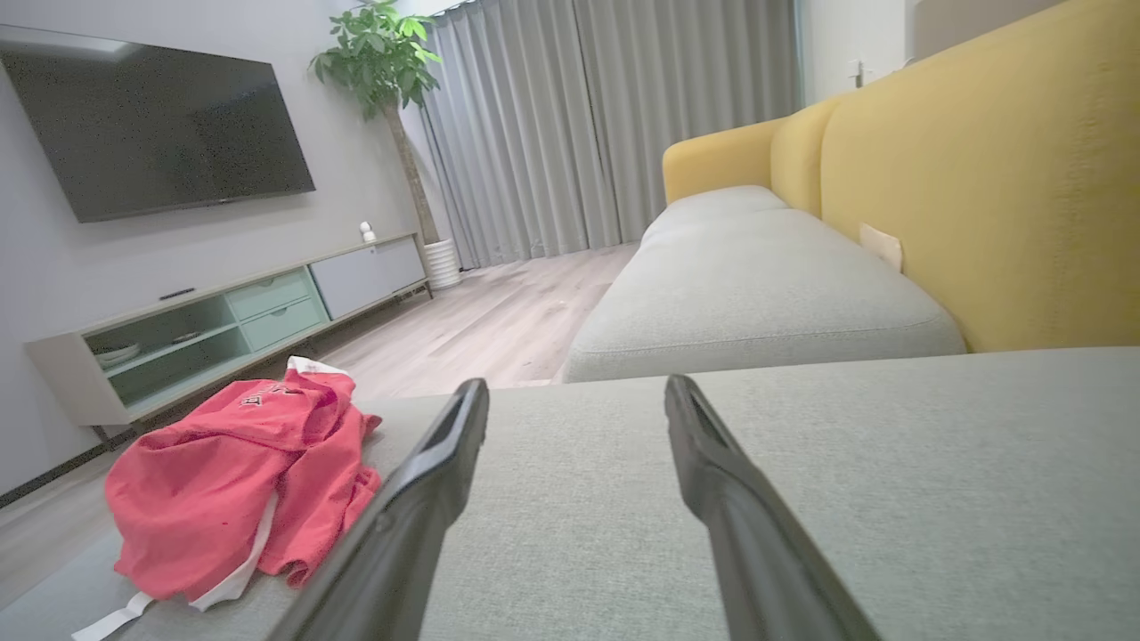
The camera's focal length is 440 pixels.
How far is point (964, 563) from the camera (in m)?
0.199
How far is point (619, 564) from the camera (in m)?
0.242
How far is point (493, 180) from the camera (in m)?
3.886
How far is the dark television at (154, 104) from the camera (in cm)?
197.9
